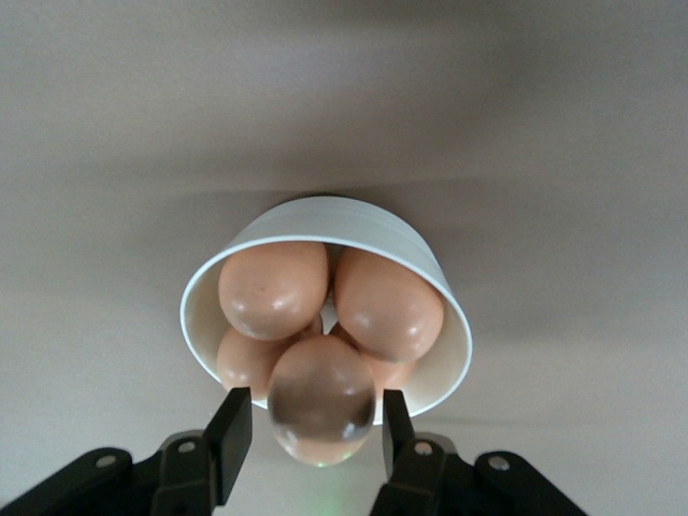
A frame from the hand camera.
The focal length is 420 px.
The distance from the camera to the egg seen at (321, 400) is 5.6 inches.
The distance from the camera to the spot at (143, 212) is 7.5 inches.
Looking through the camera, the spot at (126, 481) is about 4.2 inches away.
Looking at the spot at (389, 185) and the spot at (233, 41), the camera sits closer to the spot at (233, 41).
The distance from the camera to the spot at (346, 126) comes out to 6.1 inches.
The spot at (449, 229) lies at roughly 7.0 inches from the camera.
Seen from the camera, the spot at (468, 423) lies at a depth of 10.9 inches.
